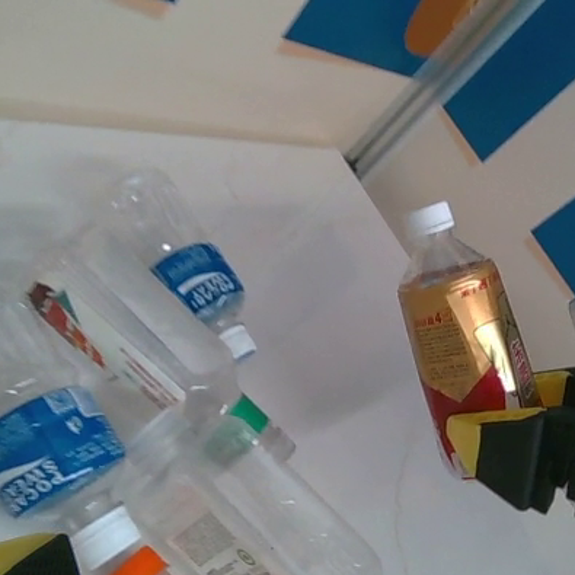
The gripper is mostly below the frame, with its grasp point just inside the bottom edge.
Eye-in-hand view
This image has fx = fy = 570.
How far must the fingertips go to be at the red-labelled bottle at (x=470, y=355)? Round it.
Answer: around 0.27 meters
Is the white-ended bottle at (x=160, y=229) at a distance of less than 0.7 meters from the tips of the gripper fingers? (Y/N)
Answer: Y
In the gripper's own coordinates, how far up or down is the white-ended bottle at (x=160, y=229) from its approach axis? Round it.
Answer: 0.03 meters down
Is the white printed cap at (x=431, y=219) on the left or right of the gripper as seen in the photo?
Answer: right
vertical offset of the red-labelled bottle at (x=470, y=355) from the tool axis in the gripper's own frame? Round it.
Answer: 0.08 meters down
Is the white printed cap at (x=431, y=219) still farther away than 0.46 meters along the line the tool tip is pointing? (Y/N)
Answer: N
